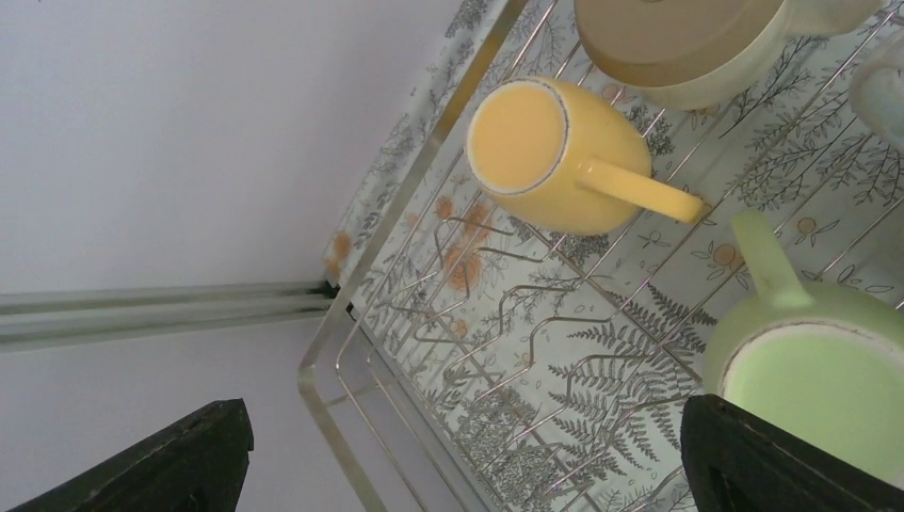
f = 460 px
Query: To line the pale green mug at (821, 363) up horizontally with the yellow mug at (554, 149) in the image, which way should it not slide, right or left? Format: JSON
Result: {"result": "right"}
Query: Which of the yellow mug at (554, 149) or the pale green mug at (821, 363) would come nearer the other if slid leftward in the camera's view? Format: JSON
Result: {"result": "the pale green mug"}
